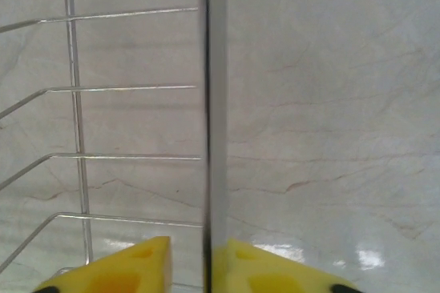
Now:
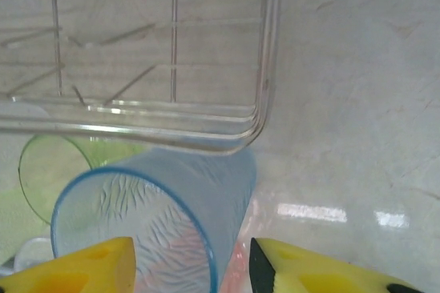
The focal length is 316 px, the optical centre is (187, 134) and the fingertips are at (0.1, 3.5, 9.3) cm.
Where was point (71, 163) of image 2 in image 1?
out of view
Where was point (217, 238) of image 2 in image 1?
out of view
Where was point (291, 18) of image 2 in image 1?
[250, 197]
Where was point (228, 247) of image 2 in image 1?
out of view
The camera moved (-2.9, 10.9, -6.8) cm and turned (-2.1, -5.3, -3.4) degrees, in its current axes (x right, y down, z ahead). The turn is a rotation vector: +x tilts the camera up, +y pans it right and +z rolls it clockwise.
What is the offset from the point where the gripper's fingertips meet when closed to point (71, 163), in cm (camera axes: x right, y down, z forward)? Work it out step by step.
Match in image 1: out of view, so can't triangulate
Depth by eye ≈ 28.6 cm
Right of the camera = (x − centre x) × depth / focal length = (71 − 187) × 28.6 / 316 = -10.5 cm
Down from the camera = (y − centre y) × depth / focal length = (163 − 134) × 28.6 / 316 = 2.6 cm
Offset = (right, down, depth) − fingertips = (-10.5, 2.6, 28.6) − (0.1, 3.5, 9.3) = (-10.6, -0.9, 19.3) cm
Between the fingers? no
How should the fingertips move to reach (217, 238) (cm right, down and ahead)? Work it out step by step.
Match in image 1: out of view, so can't triangulate
Depth by eye ≈ 12.5 cm
Right of the camera = (x − centre x) × depth / focal length = (217 − 187) × 12.5 / 316 = 1.2 cm
Down from the camera = (y − centre y) × depth / focal length = (238 − 134) × 12.5 / 316 = 4.1 cm
Offset = (right, down, depth) − fingertips = (1.2, 4.1, 12.5) − (0.1, 3.5, 9.3) = (1.1, 0.6, 3.2) cm
Between the fingers? no
